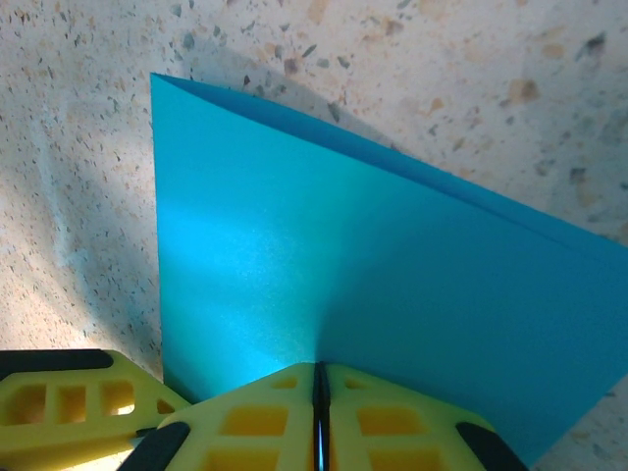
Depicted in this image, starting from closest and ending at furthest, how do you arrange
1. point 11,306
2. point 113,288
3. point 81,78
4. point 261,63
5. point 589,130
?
point 589,130, point 261,63, point 81,78, point 113,288, point 11,306

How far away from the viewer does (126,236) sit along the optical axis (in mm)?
127

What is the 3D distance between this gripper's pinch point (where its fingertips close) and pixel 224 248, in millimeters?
40

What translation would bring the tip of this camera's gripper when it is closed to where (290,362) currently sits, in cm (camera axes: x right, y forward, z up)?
(-0.7, 0.1, 0.4)

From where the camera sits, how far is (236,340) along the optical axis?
0.339 feet

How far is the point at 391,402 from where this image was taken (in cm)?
6.9

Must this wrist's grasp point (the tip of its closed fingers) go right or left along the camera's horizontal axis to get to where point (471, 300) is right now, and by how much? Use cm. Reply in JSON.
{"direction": "right", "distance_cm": 2.4}

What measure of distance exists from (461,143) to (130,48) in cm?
8.6

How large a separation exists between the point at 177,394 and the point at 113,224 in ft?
0.201

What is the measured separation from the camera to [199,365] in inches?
4.68

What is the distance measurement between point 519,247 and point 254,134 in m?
0.052

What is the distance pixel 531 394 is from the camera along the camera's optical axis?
63 millimetres

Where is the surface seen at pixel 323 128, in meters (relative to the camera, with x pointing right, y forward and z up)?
(0.001, 0.071, 0.021)

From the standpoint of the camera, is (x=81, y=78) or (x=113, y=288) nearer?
(x=81, y=78)

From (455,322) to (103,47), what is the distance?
11.2 centimetres

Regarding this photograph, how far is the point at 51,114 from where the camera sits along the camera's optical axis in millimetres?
131

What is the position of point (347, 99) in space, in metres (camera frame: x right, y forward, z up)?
(0.006, 0.068, 0.025)

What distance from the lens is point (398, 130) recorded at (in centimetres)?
6.5

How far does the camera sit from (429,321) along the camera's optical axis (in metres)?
0.068

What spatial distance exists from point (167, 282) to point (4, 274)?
17.3cm

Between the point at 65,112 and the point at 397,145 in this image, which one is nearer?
the point at 397,145

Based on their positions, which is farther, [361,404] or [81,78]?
[81,78]

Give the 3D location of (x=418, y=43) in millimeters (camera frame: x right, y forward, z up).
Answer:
(16, 59, 30)

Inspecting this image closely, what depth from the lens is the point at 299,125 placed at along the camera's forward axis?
7.3 centimetres

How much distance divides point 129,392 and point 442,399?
101 mm

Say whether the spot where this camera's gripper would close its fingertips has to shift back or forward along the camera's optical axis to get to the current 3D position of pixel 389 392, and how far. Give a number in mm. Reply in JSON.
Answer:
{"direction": "back", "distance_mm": 20}

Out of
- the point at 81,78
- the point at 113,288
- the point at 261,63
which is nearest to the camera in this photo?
the point at 261,63
